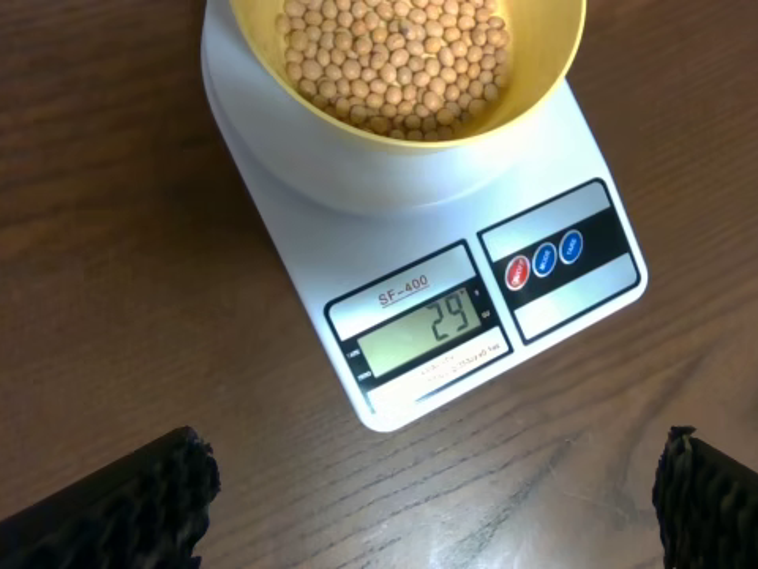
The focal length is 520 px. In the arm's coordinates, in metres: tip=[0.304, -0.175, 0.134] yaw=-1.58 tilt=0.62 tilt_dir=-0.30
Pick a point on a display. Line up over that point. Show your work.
Display: pixel (442, 318)
Going straight down, the gripper lands at: (380, 401)
Error right in the picture ≈ 0.027 m
Error up in the picture ≈ 0.035 m
Picture right, in the arm's axes = (cos(yaw), sin(yaw)) = (cos(-1.58), sin(-1.58)) = (-0.009, -1.000)
Picture up, in the arm's axes = (-sin(yaw), cos(yaw)) = (1.000, -0.009)
Move = error right * picture right + error up * picture up = 0.027 * (-0.009, -1.000) + 0.035 * (1.000, -0.009) = (0.035, -0.027) m
New position = tip + move = (0.304, -0.175) + (0.035, -0.027) = (0.339, -0.202) m
Distance to move = sqrt(0.035^2 + (-0.027)^2) = 0.044 m
Lined up before moving (within 0.02 m)? 0.044 >= 0.02, so no
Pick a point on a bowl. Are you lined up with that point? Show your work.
Bowl: pixel (534, 54)
Going straight down, the gripper lands at: (380, 401)
Error right in the picture ≈ 0.053 m
Error up in the picture ≈ 0.135 m
Picture right, in the arm's axes = (cos(yaw), sin(yaw)) = (cos(-1.58), sin(-1.58)) = (-0.009, -1.000)
Picture up, in the arm's axes = (-sin(yaw), cos(yaw)) = (1.000, -0.009)
Move = error right * picture right + error up * picture up = 0.053 * (-0.009, -1.000) + 0.135 * (1.000, -0.009) = (0.135, -0.054) m
New position = tip + move = (0.304, -0.175) + (0.135, -0.054) = (0.439, -0.229) m
Distance to move = sqrt(0.135^2 + (-0.054)^2) = 0.145 m
Lined up (within 0.02 m)? 0.145 >= 0.02, so no
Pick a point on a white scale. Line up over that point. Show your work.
White scale: pixel (460, 252)
Going straight down, the gripper lands at: (380, 401)
Error right in the picture ≈ 0.033 m
Error up in the picture ≈ 0.064 m
Picture right, in the arm's axes = (cos(yaw), sin(yaw)) = (cos(-1.58), sin(-1.58)) = (-0.009, -1.000)
Picture up, in the arm's axes = (-sin(yaw), cos(yaw)) = (1.000, -0.009)
Move = error right * picture right + error up * picture up = 0.033 * (-0.009, -1.000) + 0.064 * (1.000, -0.009) = (0.064, -0.034) m
New position = tip + move = (0.304, -0.175) + (0.064, -0.034) = (0.368, -0.209) m
Distance to move = sqrt(0.064^2 + (-0.034)^2) = 0.072 m
Lined up before moving (within 0.02 m)? 0.072 >= 0.02, so no
